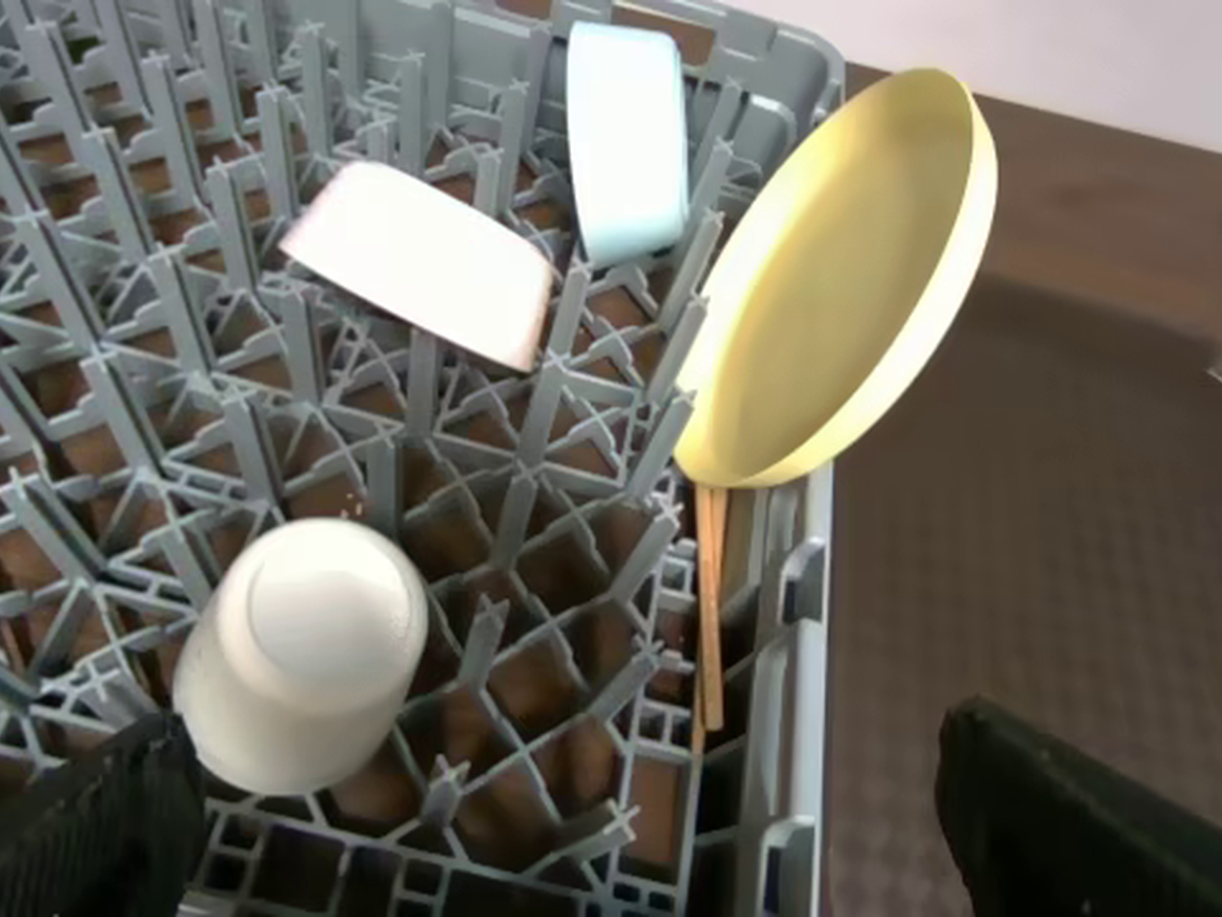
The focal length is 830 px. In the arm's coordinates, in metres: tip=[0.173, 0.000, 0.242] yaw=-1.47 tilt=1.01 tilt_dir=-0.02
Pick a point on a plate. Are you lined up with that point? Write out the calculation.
Plate: at (841, 281)
Where the gripper would land, going straight down: (425, 889)
Gap right in the picture ~ 0.151 m
Gap up in the picture ~ 0.228 m
Picture right, in the arm's axes = (cos(yaw), sin(yaw)) = (cos(-1.47), sin(-1.47)) = (0.101, -0.995)
Picture up, in the arm's axes = (-sin(yaw), cos(yaw)) = (0.995, 0.101)
Move = gap right * picture right + gap up * picture up = 0.151 * (0.101, -0.995) + 0.228 * (0.995, 0.101) = (0.242, -0.127) m
Target = tip + move = (0.173, 0.000) + (0.242, -0.127) = (0.415, -0.127) m
Length of the move = sqrt(0.242**2 + (-0.127)**2) = 0.273 m
Lined up (within 0.02 m)? 0.273 >= 0.02, so no
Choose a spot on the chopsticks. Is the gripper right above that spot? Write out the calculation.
Chopsticks: at (706, 612)
Where the gripper would land, going straight down: (425, 889)
Gap right in the picture ~ 0.109 m
Gap up in the picture ~ 0.107 m
Picture right, in the arm's axes = (cos(yaw), sin(yaw)) = (cos(-1.47), sin(-1.47)) = (0.101, -0.995)
Picture up, in the arm's axes = (-sin(yaw), cos(yaw)) = (0.995, 0.101)
Move = gap right * picture right + gap up * picture up = 0.109 * (0.101, -0.995) + 0.107 * (0.995, 0.101) = (0.117, -0.098) m
Target = tip + move = (0.173, 0.000) + (0.117, -0.098) = (0.290, -0.098) m
Length of the move = sqrt(0.117**2 + (-0.098)**2) = 0.153 m
Lined up (within 0.02 m)? 0.153 >= 0.02, so no
